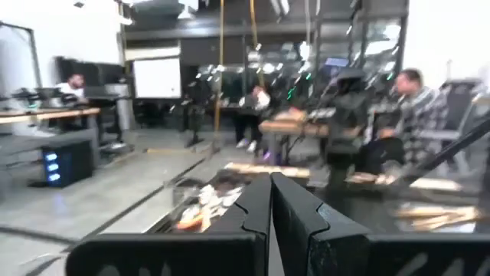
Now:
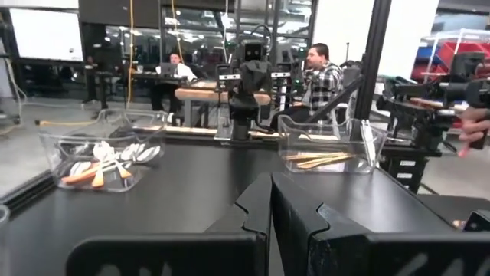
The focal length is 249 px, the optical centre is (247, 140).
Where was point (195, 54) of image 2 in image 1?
[273, 84]
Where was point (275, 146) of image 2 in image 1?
[378, 197]
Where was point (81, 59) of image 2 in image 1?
[180, 96]
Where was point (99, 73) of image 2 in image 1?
[193, 107]
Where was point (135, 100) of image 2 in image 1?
[221, 129]
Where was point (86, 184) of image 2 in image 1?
[195, 229]
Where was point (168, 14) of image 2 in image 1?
[251, 50]
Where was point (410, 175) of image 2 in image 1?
out of view
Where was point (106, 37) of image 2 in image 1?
[198, 75]
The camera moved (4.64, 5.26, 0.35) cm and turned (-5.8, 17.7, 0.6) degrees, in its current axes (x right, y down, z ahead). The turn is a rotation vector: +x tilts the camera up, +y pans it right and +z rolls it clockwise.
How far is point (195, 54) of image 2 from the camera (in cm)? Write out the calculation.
Match in image 1: (273, 84)
Lens distortion: small
With the camera's turn undone = (273, 84) rotated by (5.8, -17.7, -0.6) degrees = (194, 56)
Parallax in y = 56 − 54 = 2 px, too small to triangulate
Depth by eye ≈ 429.9 cm
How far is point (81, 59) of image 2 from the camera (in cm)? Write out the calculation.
Match in image 1: (180, 96)
Lens distortion: small
With the camera's turn undone = (180, 96) rotated by (5.8, -17.7, -0.6) degrees = (83, 62)
Parallax in y = 62 − 59 = 3 px, too small to triangulate
Depth by eye ≈ 421.7 cm
